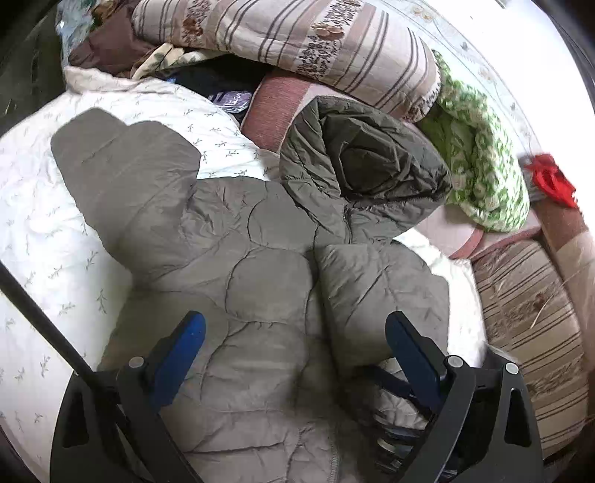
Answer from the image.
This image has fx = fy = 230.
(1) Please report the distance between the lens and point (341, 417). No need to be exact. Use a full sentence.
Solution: From where the picture was taken, point (341, 417) is about 209 millimeters away.
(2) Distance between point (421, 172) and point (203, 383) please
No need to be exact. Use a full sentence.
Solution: The segment joining point (421, 172) and point (203, 383) has a length of 394 millimeters.
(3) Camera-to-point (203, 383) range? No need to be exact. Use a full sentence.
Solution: Relative to the camera, point (203, 383) sits at a depth of 169 millimeters.
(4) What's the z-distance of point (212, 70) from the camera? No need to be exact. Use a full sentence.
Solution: Point (212, 70) is at a depth of 401 millimeters.
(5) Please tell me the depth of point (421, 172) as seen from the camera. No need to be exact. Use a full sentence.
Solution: From the lens, point (421, 172) is about 307 millimeters away.
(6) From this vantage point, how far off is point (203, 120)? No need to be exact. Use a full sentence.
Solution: The distance from the camera to point (203, 120) is 392 millimeters.
